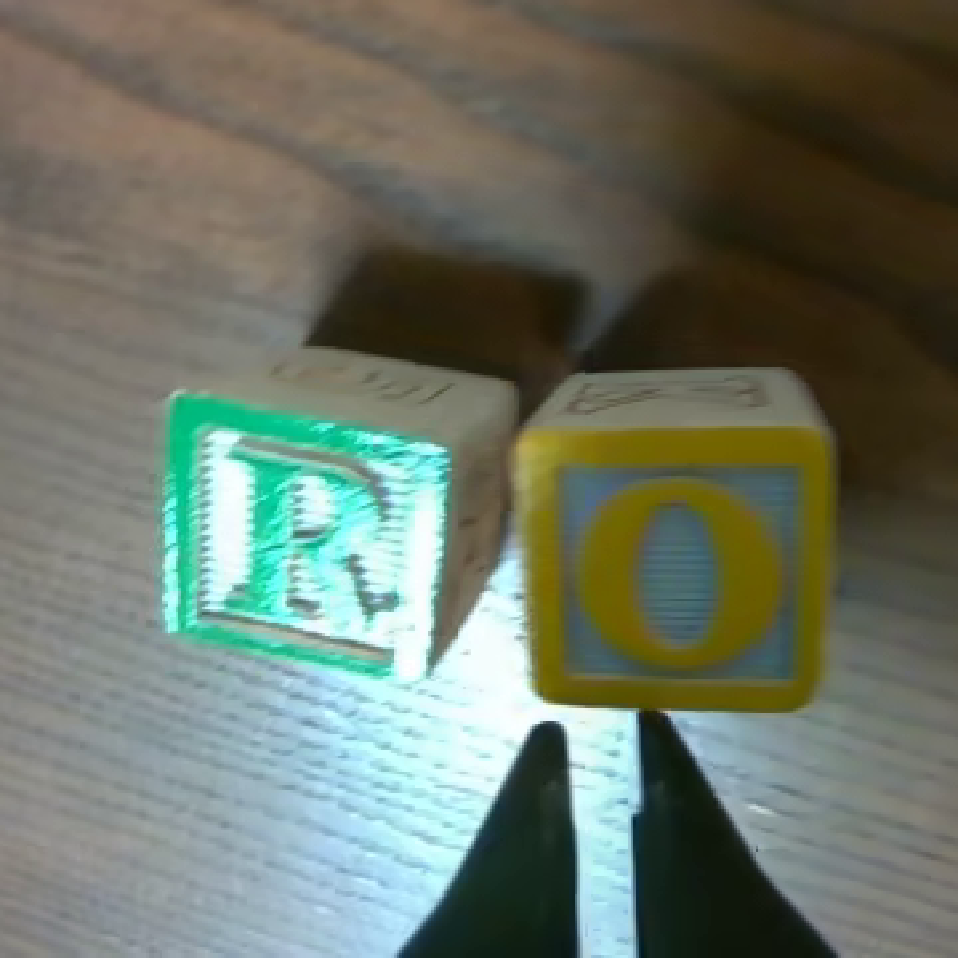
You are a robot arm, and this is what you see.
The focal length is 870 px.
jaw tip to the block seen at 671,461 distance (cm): 4.0
